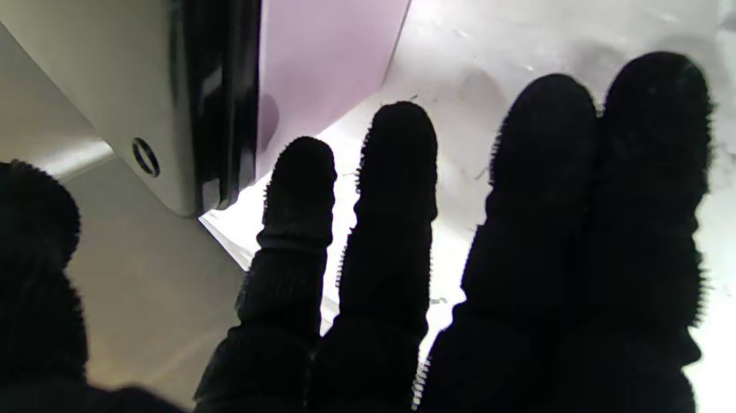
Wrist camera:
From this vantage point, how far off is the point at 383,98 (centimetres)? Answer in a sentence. The camera sees the point at 383,98 at a depth of 17.2 centimetres.
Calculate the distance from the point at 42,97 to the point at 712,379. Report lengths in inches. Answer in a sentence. As the crow flies, the point at 42,97 to the point at 712,379 is 21.5 inches.
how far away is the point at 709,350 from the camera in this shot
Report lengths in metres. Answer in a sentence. In camera coordinates, the point at 709,350 has a depth of 0.144 metres.
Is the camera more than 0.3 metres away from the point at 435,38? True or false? False.
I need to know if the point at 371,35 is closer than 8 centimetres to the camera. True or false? False.
